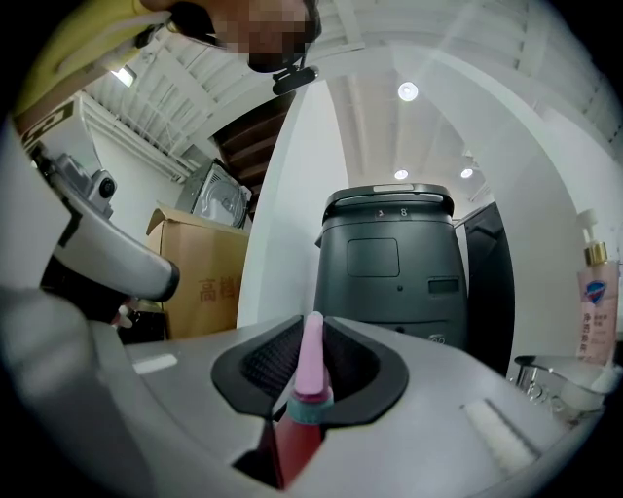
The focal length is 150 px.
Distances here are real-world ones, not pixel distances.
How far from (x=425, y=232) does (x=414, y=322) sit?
273mm

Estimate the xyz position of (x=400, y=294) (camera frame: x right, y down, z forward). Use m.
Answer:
(0.243, 0.136, 0.369)

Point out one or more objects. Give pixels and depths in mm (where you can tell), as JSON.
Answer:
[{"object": "nozzle", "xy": [309, 364]}, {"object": "soap bottle", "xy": [595, 311]}, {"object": "dark grey machine", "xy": [390, 263], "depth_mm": 404}]

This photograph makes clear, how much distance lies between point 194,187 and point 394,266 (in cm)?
156.1

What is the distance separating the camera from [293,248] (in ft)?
2.110

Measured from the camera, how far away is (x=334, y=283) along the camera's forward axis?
1.477 ft

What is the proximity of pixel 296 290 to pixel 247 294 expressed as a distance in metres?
0.249

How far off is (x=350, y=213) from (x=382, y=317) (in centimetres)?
34.7

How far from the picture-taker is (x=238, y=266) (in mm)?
618

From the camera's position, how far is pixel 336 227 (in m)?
0.517

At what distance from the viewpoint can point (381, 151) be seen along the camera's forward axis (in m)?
4.446

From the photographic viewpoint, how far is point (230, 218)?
49.56 inches

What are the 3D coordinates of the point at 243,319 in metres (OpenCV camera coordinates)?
(-0.233, 0.244, 0.431)

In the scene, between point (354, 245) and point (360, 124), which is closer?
point (354, 245)

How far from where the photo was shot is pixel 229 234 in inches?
23.15

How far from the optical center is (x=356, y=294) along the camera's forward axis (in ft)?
1.342

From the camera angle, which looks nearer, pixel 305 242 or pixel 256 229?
pixel 256 229
